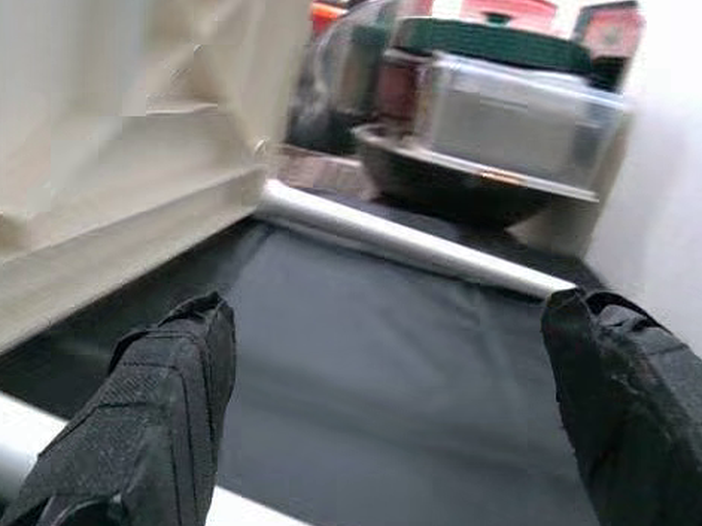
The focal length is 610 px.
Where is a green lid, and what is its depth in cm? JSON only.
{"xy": [501, 43], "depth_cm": 88.2}
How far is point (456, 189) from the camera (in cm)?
90.6
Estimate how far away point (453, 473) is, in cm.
36.3
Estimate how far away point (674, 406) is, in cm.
6.8
